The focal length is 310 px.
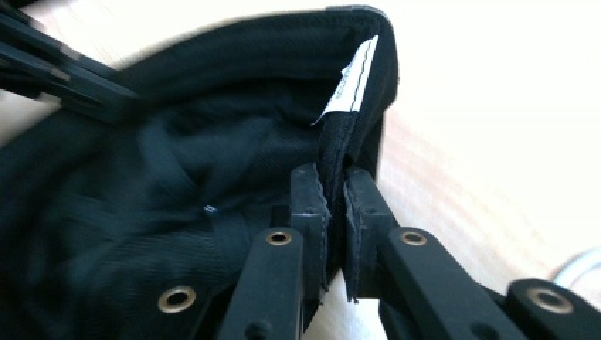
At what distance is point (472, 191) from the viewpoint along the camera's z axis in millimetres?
162

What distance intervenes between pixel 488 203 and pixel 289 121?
0.117 m

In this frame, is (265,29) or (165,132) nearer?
(265,29)

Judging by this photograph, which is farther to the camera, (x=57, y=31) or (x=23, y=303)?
(x=57, y=31)

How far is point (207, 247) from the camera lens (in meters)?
0.143

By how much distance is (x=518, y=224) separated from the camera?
0.152 meters

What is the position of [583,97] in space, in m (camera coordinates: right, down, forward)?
(0.175, -0.045, 0.189)

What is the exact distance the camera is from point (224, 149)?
174 mm

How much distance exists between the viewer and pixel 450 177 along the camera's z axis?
167 millimetres

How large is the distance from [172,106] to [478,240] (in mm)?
188

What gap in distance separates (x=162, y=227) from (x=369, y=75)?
0.425 ft

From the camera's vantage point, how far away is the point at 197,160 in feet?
0.577

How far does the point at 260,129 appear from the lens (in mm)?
180

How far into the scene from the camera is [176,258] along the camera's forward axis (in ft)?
0.465

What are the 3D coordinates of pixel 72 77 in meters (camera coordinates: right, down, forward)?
(-0.121, -0.049, 0.163)

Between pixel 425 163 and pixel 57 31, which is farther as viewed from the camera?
pixel 57 31

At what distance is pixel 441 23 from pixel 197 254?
0.237 m
